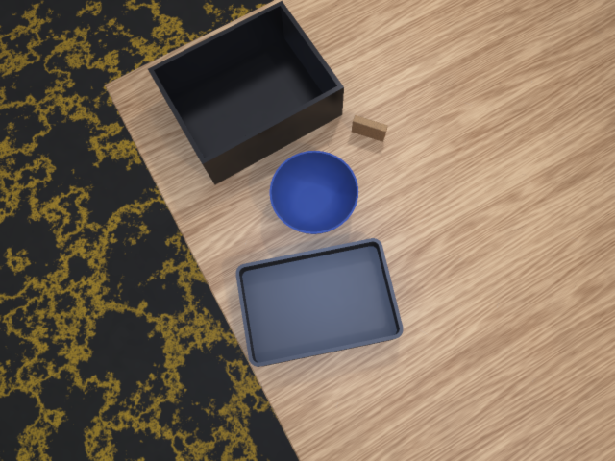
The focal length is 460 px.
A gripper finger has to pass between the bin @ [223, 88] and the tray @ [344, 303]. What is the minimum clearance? 150 mm
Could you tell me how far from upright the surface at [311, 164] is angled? 32 deg
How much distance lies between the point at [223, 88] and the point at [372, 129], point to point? 271 mm
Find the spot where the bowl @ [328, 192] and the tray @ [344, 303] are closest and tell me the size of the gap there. 21 mm
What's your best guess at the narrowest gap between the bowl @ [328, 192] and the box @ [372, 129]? 73 mm
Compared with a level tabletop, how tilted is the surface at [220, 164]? 90 deg
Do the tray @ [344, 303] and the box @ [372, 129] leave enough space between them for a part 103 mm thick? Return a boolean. True
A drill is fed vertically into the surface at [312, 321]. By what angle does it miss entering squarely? 0 deg
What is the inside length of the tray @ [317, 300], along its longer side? 210 mm
